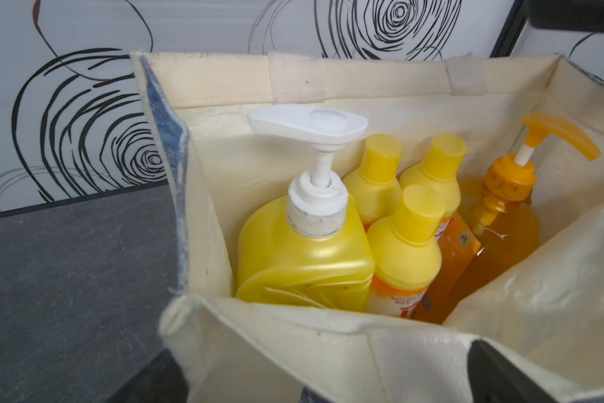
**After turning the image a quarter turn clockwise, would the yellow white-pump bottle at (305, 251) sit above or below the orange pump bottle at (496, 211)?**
Above

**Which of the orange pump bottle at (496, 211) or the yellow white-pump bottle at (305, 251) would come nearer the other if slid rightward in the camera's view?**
The yellow white-pump bottle

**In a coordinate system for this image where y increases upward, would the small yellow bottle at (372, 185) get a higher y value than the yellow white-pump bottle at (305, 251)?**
Yes

